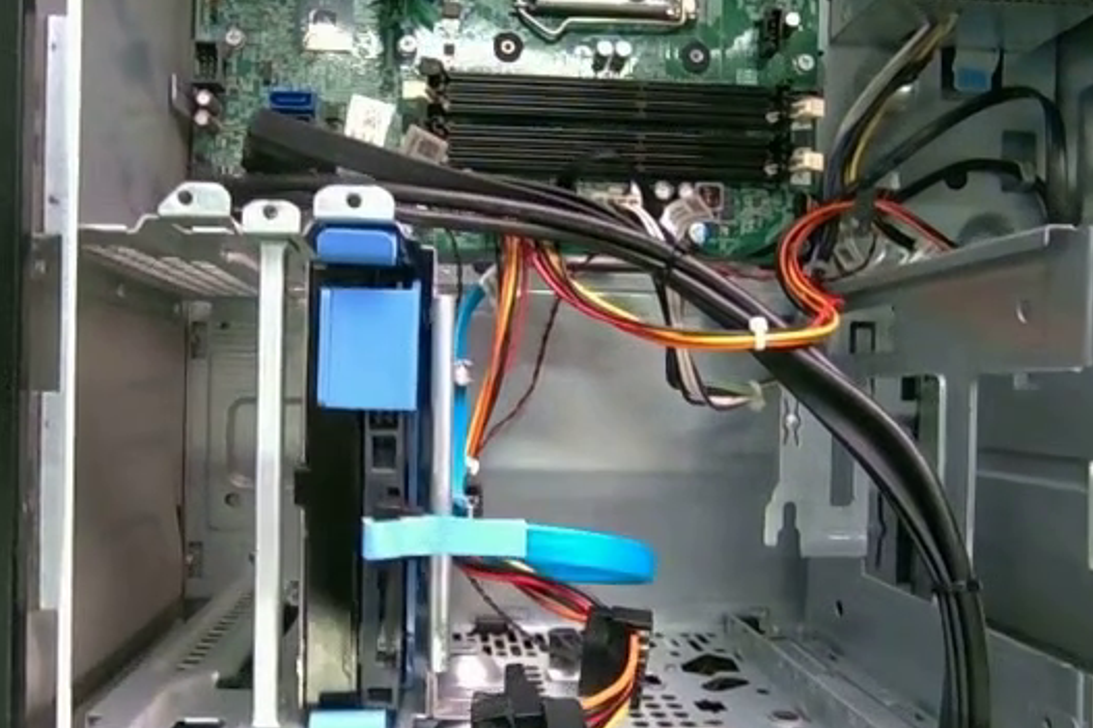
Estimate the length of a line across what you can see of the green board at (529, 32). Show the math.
True size ≈ 24.3 cm
Edges: (198, 32), (816, 32)
Size in the image = 816 - 198 = 618 px
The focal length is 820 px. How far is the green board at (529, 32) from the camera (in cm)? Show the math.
Distance from the camera = focal length · true size / size in the image = 820 · 24.3 / 618 = 32.2 cm
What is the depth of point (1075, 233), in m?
0.191
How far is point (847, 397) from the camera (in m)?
0.233
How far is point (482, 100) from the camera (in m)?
0.311
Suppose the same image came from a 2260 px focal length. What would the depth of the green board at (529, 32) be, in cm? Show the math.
Distance from the camera = focal length · true size / size in the image = 2260 · 24.3 / 618 = 88.9 cm
